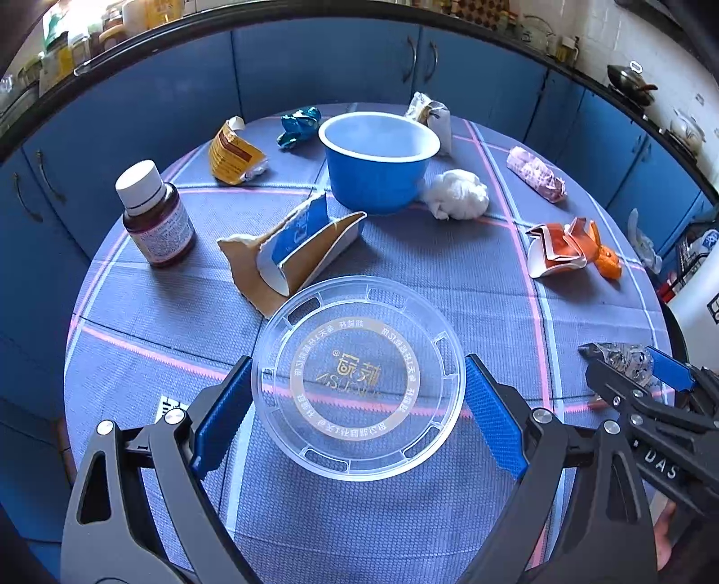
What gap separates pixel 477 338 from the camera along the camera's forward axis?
0.481ft

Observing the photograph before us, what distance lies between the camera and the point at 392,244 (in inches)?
7.19

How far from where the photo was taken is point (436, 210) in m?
0.181

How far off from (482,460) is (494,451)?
0.049 m

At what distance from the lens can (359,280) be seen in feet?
0.418

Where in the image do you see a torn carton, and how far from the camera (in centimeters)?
(295, 251), 14.0 centimeters

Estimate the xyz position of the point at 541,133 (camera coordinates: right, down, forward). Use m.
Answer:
(0.868, -0.738, 0.954)

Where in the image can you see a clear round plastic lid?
(357,404)

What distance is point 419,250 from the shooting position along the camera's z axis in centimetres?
18.1

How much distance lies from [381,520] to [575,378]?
14.4 cm

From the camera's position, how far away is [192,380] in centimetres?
12.3

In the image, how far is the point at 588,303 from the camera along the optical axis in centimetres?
16.5

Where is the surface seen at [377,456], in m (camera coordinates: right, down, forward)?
(0.008, 0.070, 0.100)

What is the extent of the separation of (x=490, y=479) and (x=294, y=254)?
15.5cm

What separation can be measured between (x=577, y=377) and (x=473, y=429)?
3.41 inches

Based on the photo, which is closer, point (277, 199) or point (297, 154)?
point (277, 199)

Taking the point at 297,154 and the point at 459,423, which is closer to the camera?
the point at 459,423

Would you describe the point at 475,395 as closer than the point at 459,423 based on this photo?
Yes

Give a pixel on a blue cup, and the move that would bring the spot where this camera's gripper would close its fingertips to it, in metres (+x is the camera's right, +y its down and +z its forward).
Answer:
(377, 166), offset (0.012, -0.109, 0.027)

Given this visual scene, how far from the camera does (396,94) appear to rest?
1.592 feet

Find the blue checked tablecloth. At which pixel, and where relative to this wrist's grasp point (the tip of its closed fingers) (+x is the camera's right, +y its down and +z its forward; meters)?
(449,277), offset (0.057, -0.042, 0.039)

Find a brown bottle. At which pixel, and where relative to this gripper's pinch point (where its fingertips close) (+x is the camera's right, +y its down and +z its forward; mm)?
(155,215), offset (-124, -79, 0)
